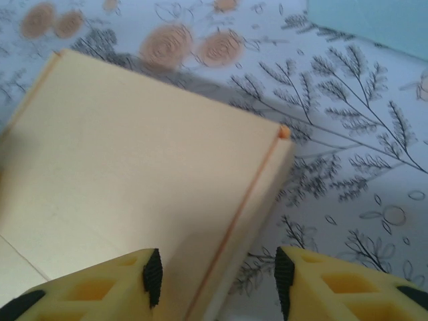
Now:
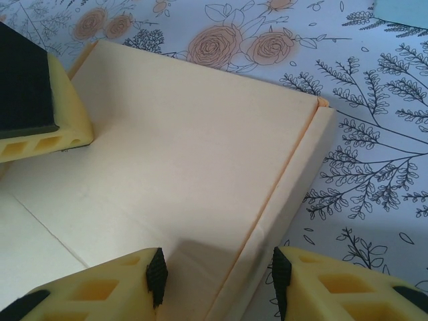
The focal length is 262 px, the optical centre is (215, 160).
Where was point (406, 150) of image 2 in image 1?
[332, 145]
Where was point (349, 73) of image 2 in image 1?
[287, 75]
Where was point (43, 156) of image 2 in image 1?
[3, 170]
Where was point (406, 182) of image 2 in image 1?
[331, 173]
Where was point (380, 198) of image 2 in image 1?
[312, 187]
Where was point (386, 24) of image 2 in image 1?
[318, 28]
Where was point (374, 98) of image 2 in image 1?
[308, 99]
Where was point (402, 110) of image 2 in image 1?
[330, 110]
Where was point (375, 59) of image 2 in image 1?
[309, 62]
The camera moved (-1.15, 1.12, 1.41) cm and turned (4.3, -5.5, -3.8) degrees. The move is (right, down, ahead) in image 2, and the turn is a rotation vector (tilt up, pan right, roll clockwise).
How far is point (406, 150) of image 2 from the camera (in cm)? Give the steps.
Same point in image 1: (332, 145)
Lens distortion: small
With the camera's turn undone = (332, 145) rotated by (-4.3, 5.5, 3.8) degrees = (364, 173)
Disparity in x = 364 - 406 = -42 px
Pixels from centre = 364 - 215 = 149 px
Depth = (focal length * move right - pixels from centre * move ahead) / disparity = (262 * (-1.15) - 149 * 1.41) / (-42) = (-301.3 - 210.09) / (-42) = -511.39 / (-42) = 12.2 cm
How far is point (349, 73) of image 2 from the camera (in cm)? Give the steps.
Same point in image 1: (287, 75)
Lens distortion: small
With the camera's turn undone = (287, 75) rotated by (-4.3, 5.5, 3.8) degrees = (318, 100)
Disparity in x = 318 - 349 = -31 px
Pixels from centre = 318 - 215 = 103 px
Depth = (focal length * move right - pixels from centre * move ahead) / disparity = (262 * (-1.15) - 103 * 1.41) / (-31) = (-301.3 - 145.23) / (-31) = -446.53 / (-31) = 14.4 cm
